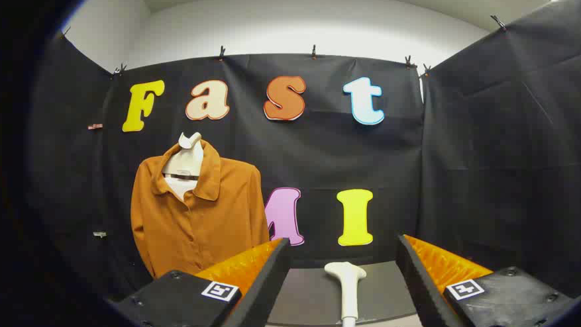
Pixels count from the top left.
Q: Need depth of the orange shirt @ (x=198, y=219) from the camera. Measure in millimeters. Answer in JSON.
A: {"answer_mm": 521}
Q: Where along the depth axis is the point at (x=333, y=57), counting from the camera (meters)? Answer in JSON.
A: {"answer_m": 1.019}
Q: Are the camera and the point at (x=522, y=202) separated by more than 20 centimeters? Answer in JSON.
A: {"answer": true}
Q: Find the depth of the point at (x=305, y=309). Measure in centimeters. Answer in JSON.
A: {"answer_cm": 38.7}
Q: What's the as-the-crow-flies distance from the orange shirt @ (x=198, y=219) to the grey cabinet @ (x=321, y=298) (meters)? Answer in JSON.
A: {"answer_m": 0.375}
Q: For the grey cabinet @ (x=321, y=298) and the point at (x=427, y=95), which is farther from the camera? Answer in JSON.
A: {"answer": "point at (x=427, y=95)"}
